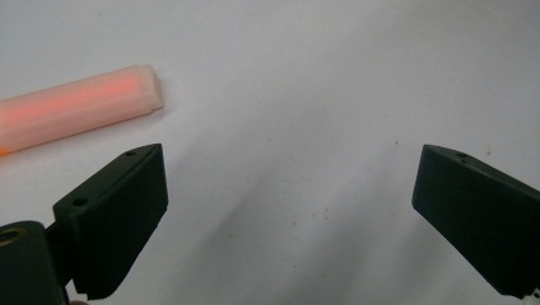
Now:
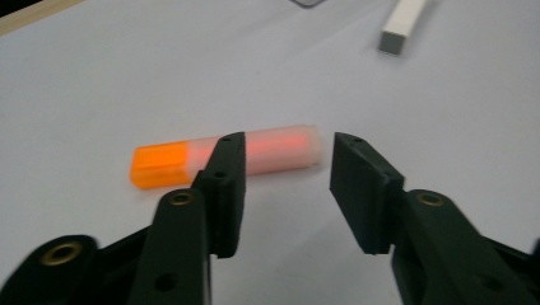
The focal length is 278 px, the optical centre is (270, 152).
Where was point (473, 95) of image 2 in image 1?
[327, 15]
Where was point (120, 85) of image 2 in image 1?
out of view
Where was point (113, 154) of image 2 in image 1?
out of view
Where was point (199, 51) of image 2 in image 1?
out of view
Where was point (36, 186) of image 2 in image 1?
out of view
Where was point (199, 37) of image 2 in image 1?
out of view
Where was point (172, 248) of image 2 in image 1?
on the gripper
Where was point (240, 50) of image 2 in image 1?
out of view
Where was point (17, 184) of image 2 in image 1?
out of view
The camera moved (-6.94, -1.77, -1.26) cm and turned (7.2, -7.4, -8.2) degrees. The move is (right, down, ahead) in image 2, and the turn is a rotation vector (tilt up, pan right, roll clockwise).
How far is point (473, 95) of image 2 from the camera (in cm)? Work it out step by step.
Match in image 1: (327, 15)
Lens distortion: small
With the camera's turn undone = (327, 15) rotated by (-7.2, 7.4, 8.2) degrees = (378, 63)
Disparity in x = 378 − 473 = -95 px
Pixels from centre = 378 − 270 = 108 px
Depth = (focal length × move right − pixels from centre × move ahead) / disparity = (278 × (-6.94) − 108 × (-1.26)) / (-95) = (-1929.32 − (-136.08)) / (-95) = -1793.24 / (-95) = 18.9 cm
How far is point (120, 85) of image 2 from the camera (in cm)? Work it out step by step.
Match in image 1: out of view, so can't triangulate
Estimated depth ≈ 22.4 cm
